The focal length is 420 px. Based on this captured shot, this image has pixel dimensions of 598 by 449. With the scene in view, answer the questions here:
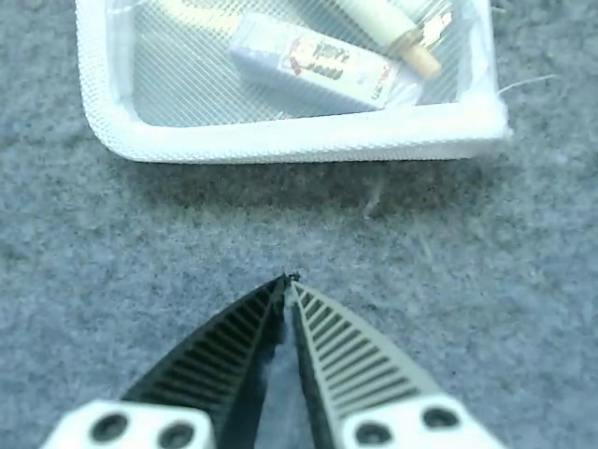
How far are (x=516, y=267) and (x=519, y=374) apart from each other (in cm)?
3.3

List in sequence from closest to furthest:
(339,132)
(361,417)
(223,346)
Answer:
(361,417), (223,346), (339,132)

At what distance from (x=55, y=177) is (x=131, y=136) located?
3.1 cm

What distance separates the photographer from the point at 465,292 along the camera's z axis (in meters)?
0.135

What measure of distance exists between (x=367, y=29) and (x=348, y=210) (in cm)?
6.1

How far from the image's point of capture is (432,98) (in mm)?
140

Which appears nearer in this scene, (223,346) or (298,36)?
(223,346)

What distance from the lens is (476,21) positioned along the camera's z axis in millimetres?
135

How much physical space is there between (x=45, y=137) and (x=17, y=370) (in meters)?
0.075

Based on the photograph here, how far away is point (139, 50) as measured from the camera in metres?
0.143

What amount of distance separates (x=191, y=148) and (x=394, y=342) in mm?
87

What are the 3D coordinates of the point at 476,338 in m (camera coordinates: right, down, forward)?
(0.057, 0.036, 0.134)

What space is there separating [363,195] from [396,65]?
45 millimetres

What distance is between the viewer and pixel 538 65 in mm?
142

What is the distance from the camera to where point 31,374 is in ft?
0.433

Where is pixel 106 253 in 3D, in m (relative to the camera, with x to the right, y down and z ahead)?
(-0.061, 0.010, 0.136)

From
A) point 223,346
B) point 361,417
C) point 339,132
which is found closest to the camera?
point 361,417

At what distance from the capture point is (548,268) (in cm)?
13.6

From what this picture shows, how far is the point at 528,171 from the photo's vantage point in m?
0.139

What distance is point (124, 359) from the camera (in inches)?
5.23

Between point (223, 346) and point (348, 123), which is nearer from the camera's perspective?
point (223, 346)

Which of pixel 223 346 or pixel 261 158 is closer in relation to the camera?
pixel 223 346

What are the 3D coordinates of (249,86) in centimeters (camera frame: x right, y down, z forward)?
(-1.6, -4.6, 14.1)
